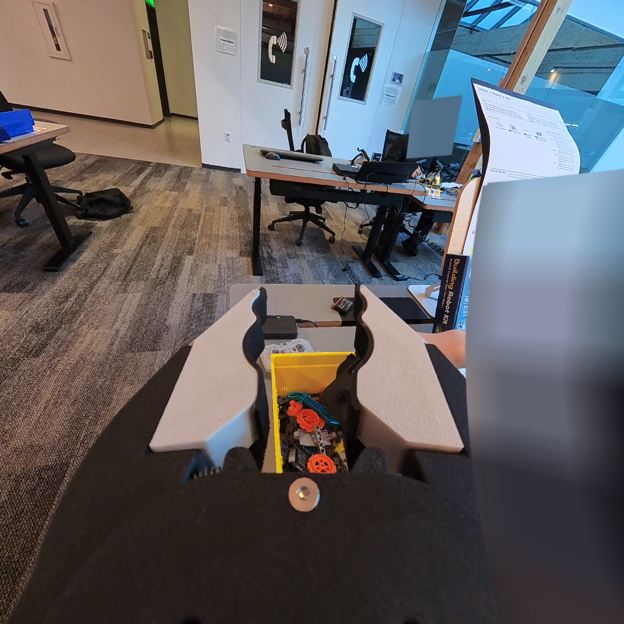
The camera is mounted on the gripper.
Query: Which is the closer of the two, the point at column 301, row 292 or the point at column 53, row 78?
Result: point at column 301, row 292
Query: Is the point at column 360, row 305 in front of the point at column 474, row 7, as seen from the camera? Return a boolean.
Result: True
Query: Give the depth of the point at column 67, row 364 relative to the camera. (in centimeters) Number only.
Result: 121
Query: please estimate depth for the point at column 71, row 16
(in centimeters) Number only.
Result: 444
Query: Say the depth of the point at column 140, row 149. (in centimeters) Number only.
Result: 424
